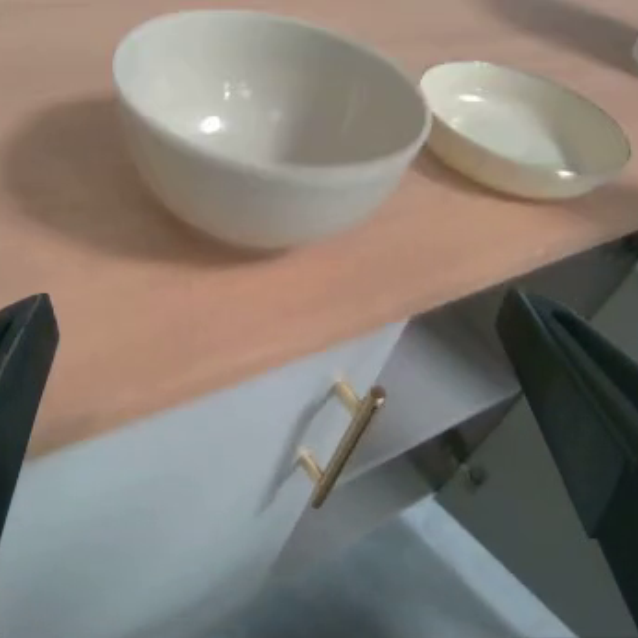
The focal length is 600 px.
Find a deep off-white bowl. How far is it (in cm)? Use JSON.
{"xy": [277, 118], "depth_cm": 32.6}
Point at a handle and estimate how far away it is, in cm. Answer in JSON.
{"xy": [362, 406], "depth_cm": 36.3}
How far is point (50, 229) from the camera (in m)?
0.27
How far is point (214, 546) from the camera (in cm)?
47.7
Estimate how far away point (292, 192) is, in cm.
22.3
